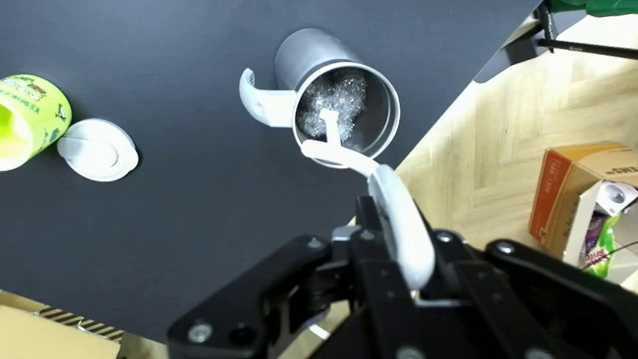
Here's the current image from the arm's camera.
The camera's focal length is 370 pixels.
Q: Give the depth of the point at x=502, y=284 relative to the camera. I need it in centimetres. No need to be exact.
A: Roughly 10 centimetres.
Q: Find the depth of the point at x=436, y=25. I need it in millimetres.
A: 483 millimetres from the camera.
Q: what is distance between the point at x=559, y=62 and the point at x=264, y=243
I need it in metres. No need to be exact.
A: 1.32 metres or so.
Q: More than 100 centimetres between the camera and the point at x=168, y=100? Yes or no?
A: No
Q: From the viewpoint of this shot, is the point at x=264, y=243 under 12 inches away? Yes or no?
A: No
